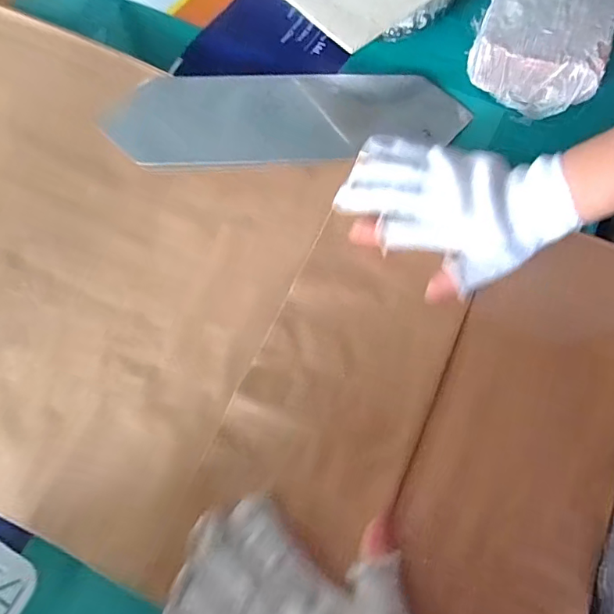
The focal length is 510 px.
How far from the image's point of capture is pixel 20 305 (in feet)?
1.49

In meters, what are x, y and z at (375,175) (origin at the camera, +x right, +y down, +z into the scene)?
(0.061, -0.116, 0.425)

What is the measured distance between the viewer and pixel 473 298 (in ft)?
1.30

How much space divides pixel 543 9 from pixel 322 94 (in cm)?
22.4

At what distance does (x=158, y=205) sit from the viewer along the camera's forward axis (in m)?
0.48

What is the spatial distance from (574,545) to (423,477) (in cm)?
10.9

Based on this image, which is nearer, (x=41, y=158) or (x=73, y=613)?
(x=73, y=613)

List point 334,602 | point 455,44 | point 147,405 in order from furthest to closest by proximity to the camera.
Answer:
point 455,44 > point 147,405 > point 334,602

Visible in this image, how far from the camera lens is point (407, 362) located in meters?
0.40

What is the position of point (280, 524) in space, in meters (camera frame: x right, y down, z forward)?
(-0.012, 0.137, 0.375)

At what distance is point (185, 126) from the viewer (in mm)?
484

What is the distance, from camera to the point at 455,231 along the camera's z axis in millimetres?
394

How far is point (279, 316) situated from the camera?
42.6 cm

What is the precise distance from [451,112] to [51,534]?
1.489 feet

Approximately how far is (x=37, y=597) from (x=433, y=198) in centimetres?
38.9

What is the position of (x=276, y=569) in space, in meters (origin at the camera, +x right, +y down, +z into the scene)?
(-0.013, 0.159, 0.364)

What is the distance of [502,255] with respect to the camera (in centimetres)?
38.2

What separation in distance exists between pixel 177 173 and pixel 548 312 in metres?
0.35

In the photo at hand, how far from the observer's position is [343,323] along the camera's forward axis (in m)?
0.41

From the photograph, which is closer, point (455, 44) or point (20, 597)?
point (20, 597)

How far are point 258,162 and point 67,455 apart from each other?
26.8 cm

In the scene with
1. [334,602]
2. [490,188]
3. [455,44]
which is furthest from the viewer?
[455,44]

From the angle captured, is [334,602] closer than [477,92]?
Yes
